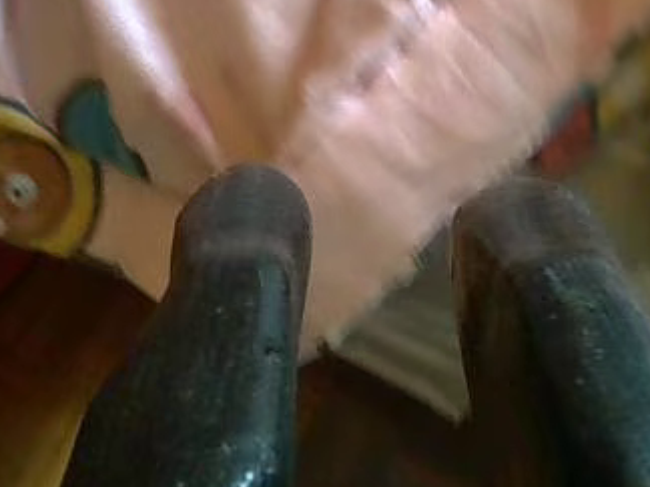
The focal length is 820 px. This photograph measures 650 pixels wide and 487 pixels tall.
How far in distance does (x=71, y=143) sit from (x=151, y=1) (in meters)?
0.056

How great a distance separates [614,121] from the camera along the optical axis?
240mm

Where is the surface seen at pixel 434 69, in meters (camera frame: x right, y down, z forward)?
(0.031, -0.049, 0.222)

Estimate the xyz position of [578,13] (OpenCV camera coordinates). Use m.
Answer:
(0.072, -0.065, 0.223)

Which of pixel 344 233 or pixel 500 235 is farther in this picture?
pixel 344 233

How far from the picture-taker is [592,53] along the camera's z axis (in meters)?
0.223

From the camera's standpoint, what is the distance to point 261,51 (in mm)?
241

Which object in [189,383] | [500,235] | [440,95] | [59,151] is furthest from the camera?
[59,151]

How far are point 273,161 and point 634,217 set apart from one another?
0.119 metres

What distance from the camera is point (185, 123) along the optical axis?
25.0 cm

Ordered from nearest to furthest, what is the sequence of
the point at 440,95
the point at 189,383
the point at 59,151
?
the point at 189,383 → the point at 440,95 → the point at 59,151

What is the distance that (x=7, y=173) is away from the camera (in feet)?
0.887

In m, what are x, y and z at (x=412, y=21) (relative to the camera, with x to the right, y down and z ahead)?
(0.025, -0.062, 0.222)

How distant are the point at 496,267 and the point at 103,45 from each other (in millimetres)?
203

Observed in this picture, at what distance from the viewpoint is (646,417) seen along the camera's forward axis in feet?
0.190

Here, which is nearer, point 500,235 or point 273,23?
point 500,235

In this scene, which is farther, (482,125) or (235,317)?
(482,125)

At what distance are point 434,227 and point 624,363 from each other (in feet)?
0.542

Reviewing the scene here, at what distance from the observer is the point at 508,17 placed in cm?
22.4

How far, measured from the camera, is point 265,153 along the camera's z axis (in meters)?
0.238

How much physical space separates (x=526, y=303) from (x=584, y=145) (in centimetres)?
18.8

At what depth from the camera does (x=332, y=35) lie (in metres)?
0.231

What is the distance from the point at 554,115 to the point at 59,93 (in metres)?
0.156
